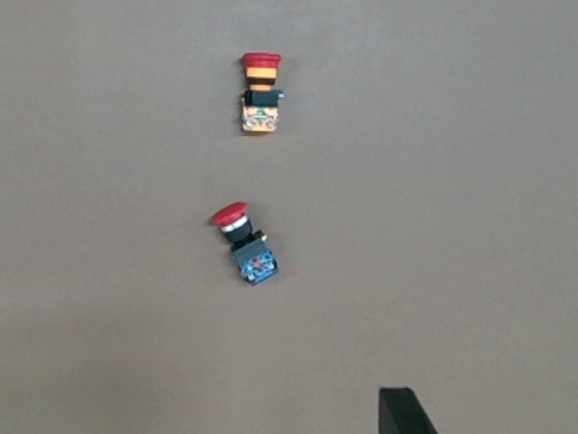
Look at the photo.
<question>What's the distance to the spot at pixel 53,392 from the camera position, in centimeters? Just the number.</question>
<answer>66.7</answer>
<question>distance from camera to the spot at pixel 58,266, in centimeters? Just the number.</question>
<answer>65.2</answer>
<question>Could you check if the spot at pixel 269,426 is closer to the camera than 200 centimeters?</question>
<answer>Yes</answer>
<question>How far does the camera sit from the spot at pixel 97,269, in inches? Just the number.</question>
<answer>25.9</answer>
